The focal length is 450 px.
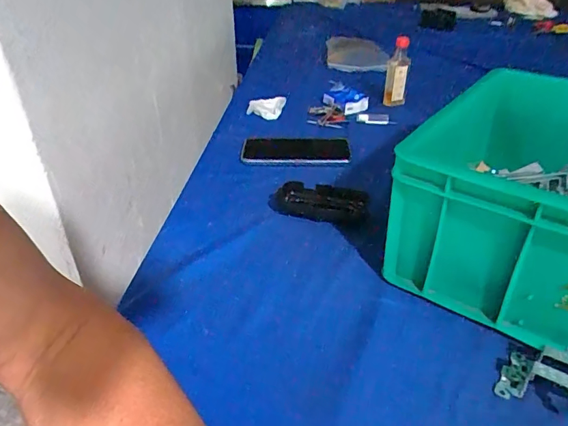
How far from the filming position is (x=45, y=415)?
0.914 ft

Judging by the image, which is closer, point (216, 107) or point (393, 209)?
point (393, 209)

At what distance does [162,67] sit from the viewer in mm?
1145

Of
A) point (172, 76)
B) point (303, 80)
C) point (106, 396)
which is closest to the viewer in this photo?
point (106, 396)

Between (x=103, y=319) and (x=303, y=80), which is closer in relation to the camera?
(x=103, y=319)

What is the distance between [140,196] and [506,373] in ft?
3.014

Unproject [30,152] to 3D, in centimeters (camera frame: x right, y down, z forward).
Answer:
(-38.9, -9.3, 68.8)

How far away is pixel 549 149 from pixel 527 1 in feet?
4.870

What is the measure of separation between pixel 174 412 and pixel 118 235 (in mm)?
792

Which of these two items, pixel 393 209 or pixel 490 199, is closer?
pixel 490 199

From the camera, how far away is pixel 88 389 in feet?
0.917

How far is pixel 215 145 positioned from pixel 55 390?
45.0cm

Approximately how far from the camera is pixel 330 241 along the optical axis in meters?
0.509

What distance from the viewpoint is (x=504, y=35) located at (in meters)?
1.509

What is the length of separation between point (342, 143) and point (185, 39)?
25.96 inches

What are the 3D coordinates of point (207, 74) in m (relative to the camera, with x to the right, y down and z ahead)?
(-0.206, -0.372, 1.203)

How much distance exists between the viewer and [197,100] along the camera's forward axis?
1.257 metres

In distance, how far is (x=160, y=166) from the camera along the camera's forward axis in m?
1.204

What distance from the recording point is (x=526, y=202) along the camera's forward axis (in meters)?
0.332

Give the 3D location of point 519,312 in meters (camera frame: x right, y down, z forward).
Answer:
(0.205, 0.086, 0.390)

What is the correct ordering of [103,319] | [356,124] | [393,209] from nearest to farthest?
1. [103,319]
2. [393,209]
3. [356,124]

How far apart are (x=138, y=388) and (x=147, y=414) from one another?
18 millimetres

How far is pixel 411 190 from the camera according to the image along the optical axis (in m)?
0.390
